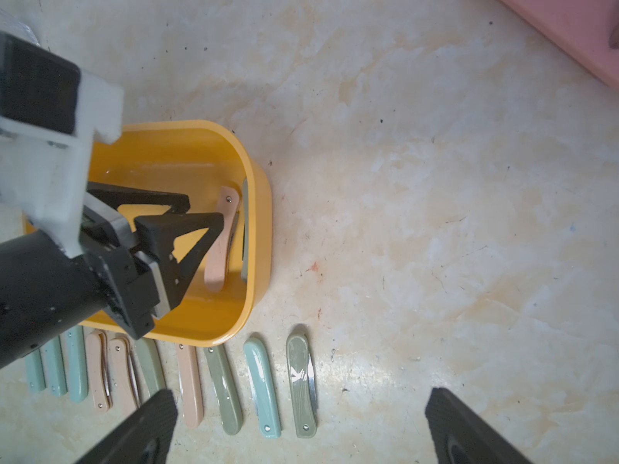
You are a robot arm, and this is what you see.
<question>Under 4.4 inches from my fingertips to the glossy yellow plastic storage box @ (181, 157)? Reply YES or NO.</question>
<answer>NO.</answer>
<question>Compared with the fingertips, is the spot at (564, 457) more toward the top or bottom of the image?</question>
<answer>Bottom.</answer>
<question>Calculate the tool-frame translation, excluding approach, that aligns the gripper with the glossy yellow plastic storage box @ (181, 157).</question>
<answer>4.9 inches left, then 1.6 inches up.</answer>
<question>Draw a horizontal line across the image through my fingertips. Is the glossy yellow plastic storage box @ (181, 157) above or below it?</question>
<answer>Above.</answer>
